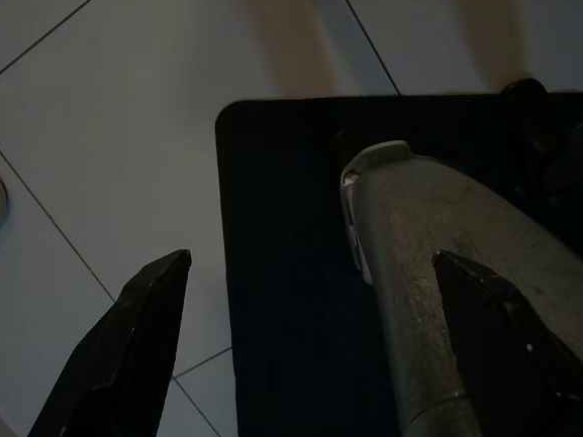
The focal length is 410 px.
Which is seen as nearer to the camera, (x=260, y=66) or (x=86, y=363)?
(x=86, y=363)

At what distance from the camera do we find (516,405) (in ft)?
0.24

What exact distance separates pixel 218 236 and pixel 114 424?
0.57 meters

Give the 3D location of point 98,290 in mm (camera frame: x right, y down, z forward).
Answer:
(-315, 117, 650)

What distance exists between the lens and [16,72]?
1.941ft

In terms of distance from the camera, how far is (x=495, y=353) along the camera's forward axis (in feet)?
0.27

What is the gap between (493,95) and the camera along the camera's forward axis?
595mm

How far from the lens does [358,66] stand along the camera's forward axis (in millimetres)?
591

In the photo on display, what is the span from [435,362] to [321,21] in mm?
575

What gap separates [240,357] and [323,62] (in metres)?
0.48

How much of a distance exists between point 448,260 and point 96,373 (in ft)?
0.27

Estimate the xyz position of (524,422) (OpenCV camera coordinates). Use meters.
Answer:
(0.042, 0.036, 0.073)

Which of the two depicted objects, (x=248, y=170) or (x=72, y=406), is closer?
(x=72, y=406)

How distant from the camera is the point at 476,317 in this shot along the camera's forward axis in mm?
89

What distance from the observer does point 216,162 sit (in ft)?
2.01

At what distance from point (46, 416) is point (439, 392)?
8.8 centimetres

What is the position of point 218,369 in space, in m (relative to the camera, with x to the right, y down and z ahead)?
(-0.121, 0.252, 0.669)

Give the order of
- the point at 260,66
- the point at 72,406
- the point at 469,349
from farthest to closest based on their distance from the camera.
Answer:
the point at 260,66
the point at 469,349
the point at 72,406

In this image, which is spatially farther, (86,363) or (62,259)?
(62,259)

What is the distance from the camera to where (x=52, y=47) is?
0.59 meters

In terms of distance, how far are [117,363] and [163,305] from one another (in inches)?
0.84

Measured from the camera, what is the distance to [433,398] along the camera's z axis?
0.10m

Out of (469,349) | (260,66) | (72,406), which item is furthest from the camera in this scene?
(260,66)
